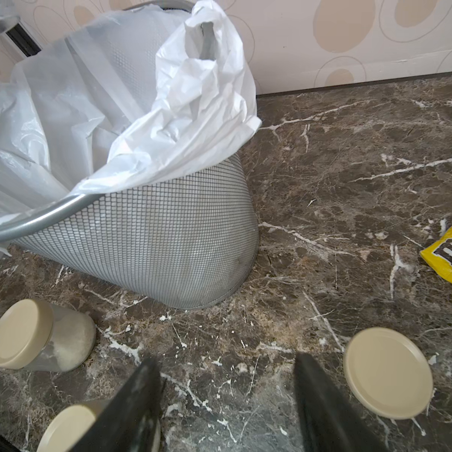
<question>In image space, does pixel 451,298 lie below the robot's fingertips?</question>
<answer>No.</answer>
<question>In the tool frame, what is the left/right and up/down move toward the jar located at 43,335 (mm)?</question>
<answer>246 left; 184 down</answer>
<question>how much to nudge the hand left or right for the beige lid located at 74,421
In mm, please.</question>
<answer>157 left</answer>
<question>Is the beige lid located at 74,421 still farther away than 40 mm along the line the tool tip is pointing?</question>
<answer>Yes.</answer>
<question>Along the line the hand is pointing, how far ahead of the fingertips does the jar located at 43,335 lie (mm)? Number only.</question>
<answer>175</answer>
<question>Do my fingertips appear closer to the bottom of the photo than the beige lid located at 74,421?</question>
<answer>No.</answer>
